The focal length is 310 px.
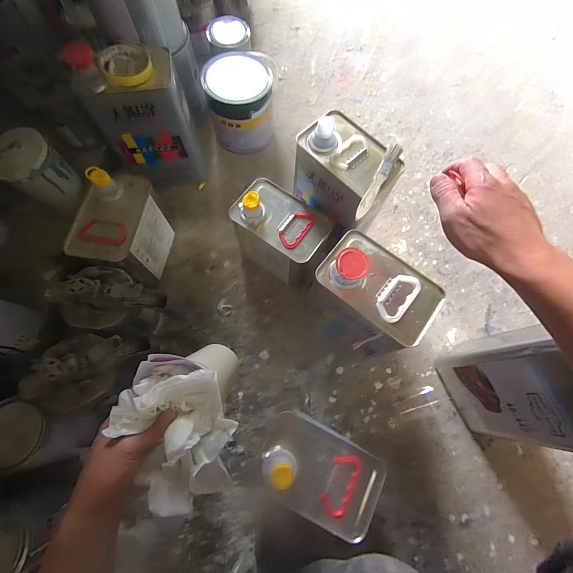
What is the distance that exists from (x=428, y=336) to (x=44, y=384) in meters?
0.69

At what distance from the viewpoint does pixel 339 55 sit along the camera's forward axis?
0.93m

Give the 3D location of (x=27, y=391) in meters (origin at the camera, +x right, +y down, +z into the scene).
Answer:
(-0.372, 0.152, 0.457)

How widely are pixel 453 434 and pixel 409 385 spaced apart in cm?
11.9

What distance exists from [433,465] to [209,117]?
941mm

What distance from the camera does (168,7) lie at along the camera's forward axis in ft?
1.95

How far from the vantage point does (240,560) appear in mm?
531

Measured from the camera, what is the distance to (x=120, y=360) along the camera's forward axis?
0.49m

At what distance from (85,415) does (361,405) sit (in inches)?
19.21

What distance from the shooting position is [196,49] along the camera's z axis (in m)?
0.85

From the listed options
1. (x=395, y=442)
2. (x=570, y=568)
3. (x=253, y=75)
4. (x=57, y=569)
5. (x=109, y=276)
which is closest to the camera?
(x=57, y=569)

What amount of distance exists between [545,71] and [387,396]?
3.561 ft

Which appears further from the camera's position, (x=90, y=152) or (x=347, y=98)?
(x=347, y=98)

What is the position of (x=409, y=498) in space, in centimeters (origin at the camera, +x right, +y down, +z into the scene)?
(23.1, 39.5, 56.9)

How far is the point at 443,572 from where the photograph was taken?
52.8cm

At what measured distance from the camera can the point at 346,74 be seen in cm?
90.3

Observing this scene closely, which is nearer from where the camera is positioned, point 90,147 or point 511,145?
point 90,147

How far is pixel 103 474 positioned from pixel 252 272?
46.0cm

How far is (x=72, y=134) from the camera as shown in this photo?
677 mm

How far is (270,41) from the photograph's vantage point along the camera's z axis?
0.94 meters

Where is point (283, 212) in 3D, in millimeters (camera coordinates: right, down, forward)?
(-5, -142, 580)

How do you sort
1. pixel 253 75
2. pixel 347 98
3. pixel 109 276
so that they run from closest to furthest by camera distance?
pixel 109 276 < pixel 253 75 < pixel 347 98
